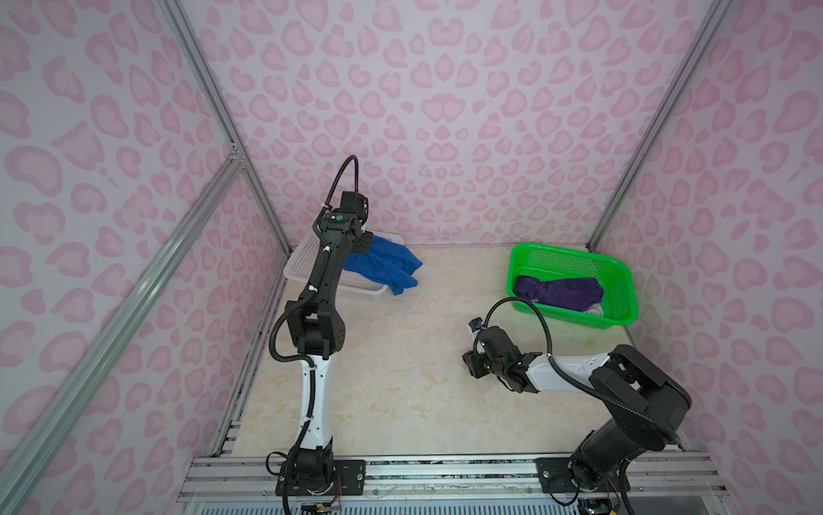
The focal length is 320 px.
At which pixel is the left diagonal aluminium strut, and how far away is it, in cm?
(227, 169), 88.1 cm
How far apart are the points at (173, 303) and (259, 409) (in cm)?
34.6
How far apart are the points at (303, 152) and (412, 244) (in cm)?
48.8
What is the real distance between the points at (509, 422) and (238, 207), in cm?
99.1
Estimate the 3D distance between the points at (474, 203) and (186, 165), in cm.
82.9
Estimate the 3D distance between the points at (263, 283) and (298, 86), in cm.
64.2
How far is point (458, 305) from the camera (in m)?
1.06
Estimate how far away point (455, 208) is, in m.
1.14
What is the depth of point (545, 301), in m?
0.97
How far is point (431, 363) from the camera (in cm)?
93.6
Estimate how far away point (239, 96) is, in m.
0.85
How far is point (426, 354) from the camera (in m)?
0.95
